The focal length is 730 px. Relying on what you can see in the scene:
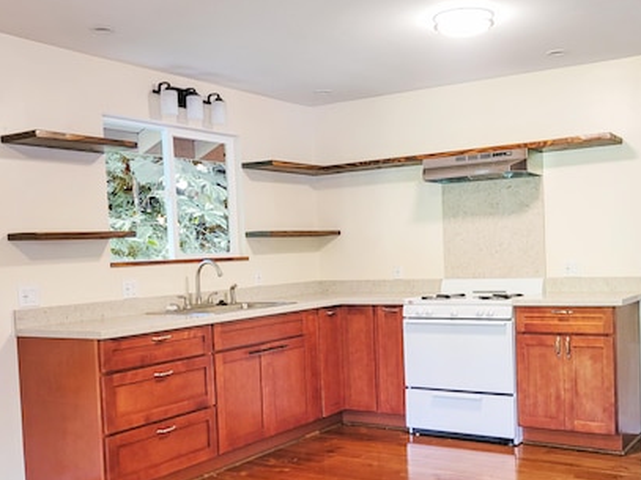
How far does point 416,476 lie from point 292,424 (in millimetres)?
1007

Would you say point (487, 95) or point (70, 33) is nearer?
point (70, 33)

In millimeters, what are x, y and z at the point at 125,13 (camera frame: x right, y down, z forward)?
(-882, -1026, 3468)

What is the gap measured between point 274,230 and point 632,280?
97.4 inches

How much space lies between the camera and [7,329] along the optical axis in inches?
145

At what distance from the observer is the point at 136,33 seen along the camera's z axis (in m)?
3.78

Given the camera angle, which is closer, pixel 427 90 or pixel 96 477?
pixel 96 477

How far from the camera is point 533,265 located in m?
4.75

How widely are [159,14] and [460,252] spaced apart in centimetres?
258

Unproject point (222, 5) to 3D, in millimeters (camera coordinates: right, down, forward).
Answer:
(-433, -1051, 3397)

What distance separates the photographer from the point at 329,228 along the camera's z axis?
5.75m

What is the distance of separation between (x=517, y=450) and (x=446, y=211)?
1.77 metres

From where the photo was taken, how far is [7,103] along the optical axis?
148 inches

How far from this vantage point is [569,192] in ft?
15.2

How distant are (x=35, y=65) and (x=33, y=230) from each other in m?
0.84

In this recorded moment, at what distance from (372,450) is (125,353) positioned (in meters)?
1.68

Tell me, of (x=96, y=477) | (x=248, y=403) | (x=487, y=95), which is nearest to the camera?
(x=96, y=477)

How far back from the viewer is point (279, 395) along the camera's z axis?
4.44 meters

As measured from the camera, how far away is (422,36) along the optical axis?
393cm

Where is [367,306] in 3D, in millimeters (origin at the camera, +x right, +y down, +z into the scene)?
(322, 450, 4900)

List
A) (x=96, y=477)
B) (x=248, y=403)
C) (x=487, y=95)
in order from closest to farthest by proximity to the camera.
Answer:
(x=96, y=477)
(x=248, y=403)
(x=487, y=95)

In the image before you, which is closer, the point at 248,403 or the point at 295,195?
the point at 248,403

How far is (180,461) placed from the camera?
12.4 feet
